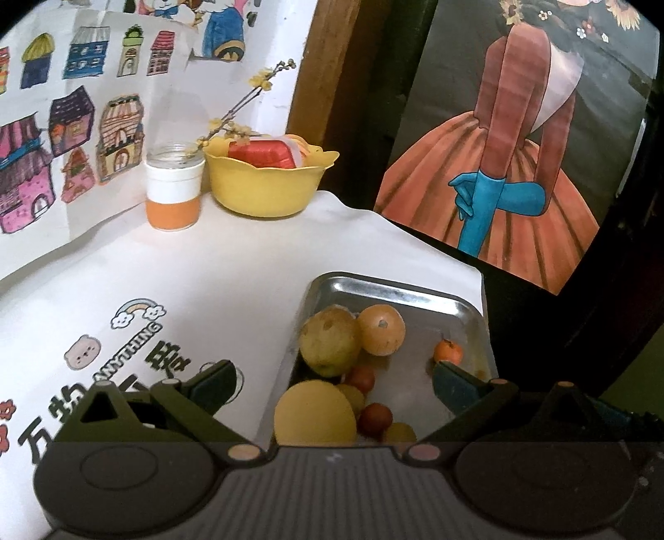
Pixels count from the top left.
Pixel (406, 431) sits 7.9 inches from the camera.
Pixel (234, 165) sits 13.9 inches from the camera.
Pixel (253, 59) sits 16.3 inches from the camera.
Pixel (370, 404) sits 8.7 inches from the camera.
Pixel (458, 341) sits 12.5 inches from the camera.
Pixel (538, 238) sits 26.0 inches from the camera.
